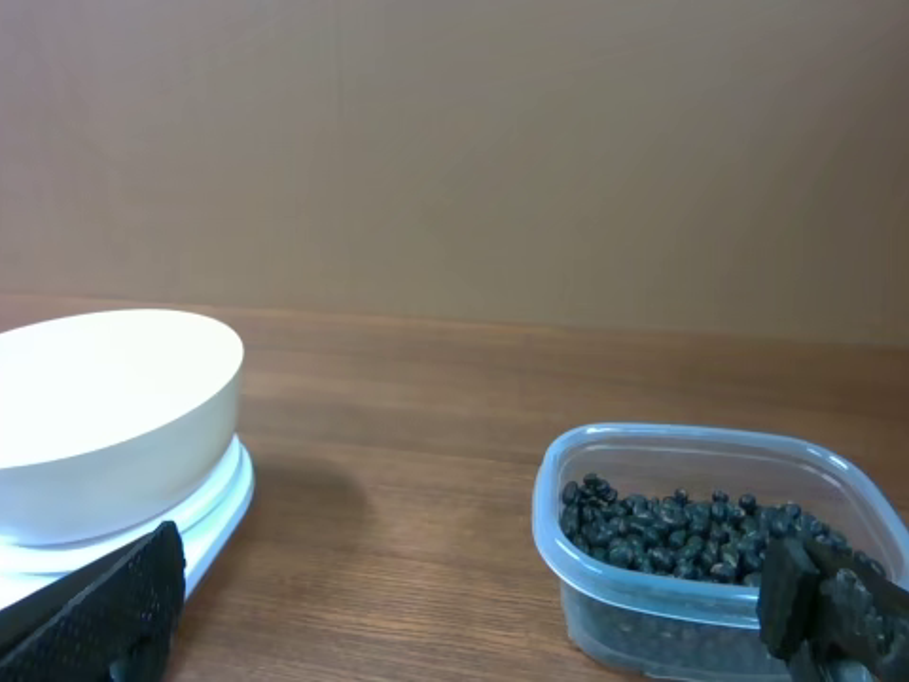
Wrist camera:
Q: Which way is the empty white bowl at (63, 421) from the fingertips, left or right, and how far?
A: 259 mm to the left.
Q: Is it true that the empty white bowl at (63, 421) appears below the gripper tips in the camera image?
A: No.
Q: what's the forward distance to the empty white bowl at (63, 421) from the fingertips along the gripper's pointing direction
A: 246 mm.
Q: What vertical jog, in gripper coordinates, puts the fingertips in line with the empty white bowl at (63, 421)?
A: 130 mm down.
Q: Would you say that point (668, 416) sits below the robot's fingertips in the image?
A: No.
